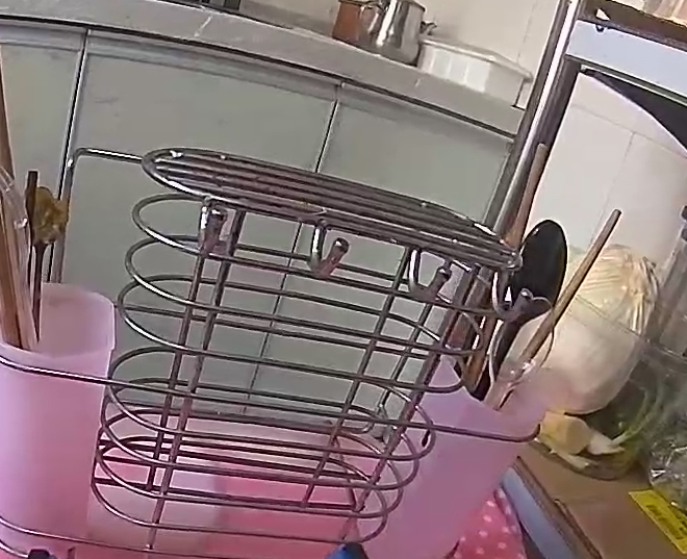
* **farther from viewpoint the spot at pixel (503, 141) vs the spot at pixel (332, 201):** The spot at pixel (503, 141).
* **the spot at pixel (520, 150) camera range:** 62 cm.
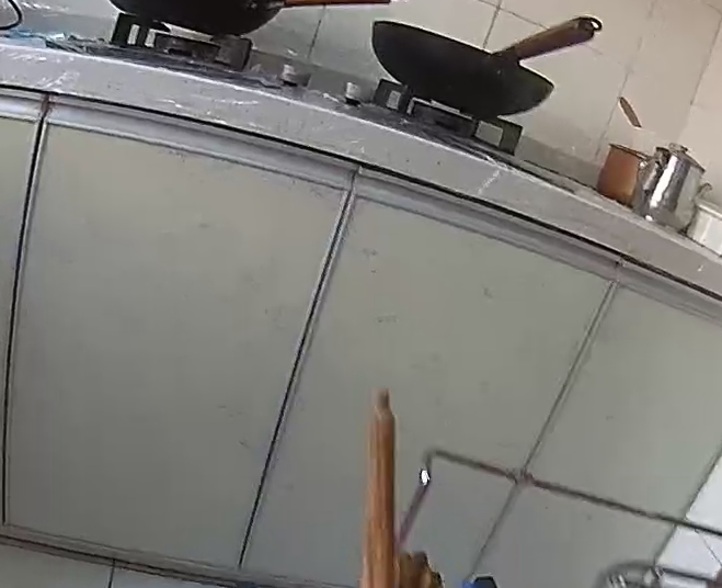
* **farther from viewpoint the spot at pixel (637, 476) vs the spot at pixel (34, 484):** The spot at pixel (637, 476).
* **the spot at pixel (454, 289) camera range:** 91 cm.
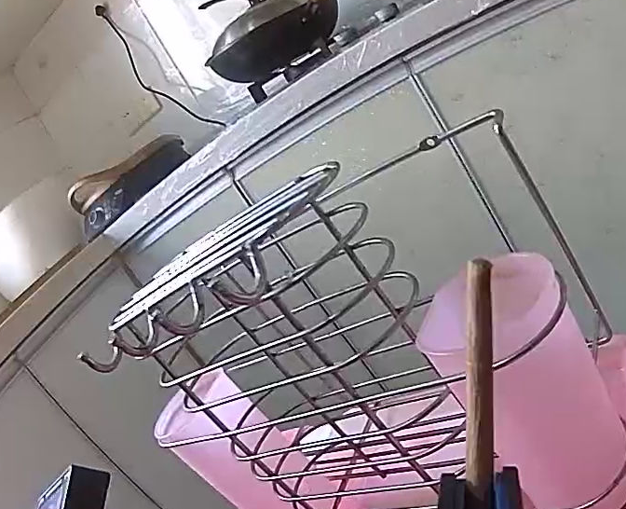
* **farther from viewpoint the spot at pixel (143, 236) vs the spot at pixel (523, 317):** The spot at pixel (143, 236).
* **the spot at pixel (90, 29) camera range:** 169 cm.
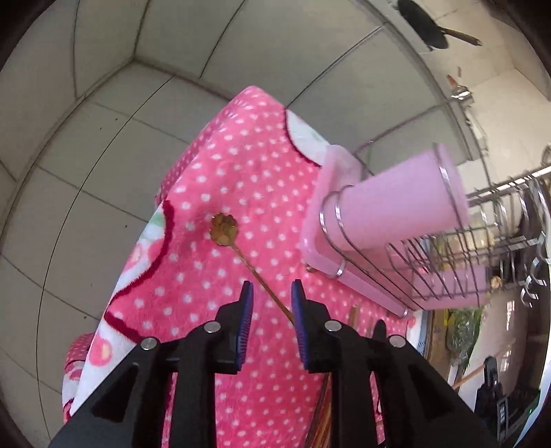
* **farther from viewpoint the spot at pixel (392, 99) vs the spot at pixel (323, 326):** The spot at pixel (392, 99).
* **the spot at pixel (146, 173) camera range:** 58 cm.
